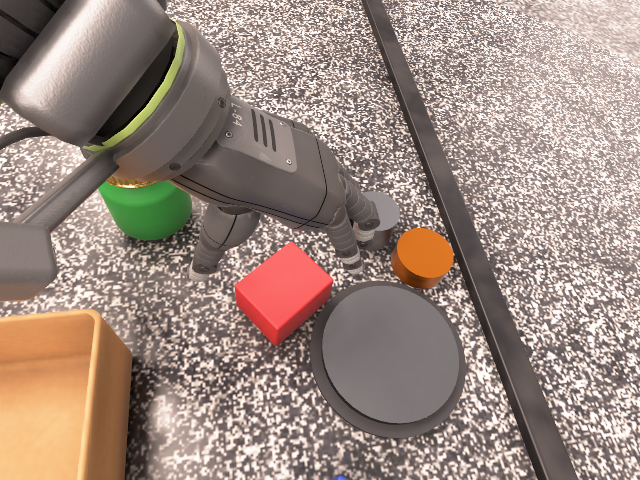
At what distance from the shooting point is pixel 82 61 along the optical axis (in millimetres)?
124

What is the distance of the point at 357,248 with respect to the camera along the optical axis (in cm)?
24.9

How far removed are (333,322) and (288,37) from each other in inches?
15.93

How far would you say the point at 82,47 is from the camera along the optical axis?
12.2 centimetres

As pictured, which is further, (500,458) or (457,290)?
(457,290)

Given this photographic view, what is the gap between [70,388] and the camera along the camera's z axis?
0.311m

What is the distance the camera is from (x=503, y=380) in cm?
35.1

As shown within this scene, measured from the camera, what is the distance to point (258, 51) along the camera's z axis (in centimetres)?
54.7

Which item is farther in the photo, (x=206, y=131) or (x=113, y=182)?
(x=113, y=182)

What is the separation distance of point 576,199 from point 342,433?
1.184 ft

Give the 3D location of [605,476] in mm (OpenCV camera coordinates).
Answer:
(216, 179, 324)

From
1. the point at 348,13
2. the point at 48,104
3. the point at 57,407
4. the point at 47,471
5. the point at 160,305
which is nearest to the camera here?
the point at 48,104

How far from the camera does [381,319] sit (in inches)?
14.10

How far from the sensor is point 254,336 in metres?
0.350

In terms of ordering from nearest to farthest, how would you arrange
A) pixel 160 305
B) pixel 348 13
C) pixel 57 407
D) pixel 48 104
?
pixel 48 104 → pixel 57 407 → pixel 160 305 → pixel 348 13

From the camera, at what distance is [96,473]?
0.775 feet

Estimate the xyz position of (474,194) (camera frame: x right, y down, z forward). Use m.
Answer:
(0.166, -0.049, 0.460)

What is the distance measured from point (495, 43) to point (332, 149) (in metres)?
0.336

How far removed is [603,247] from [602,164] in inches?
4.94

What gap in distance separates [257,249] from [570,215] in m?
0.334

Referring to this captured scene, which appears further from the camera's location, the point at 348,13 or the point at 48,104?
the point at 348,13

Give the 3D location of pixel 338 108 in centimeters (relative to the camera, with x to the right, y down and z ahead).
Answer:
(2.2, -15.6, 50.7)

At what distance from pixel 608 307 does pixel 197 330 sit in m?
0.376
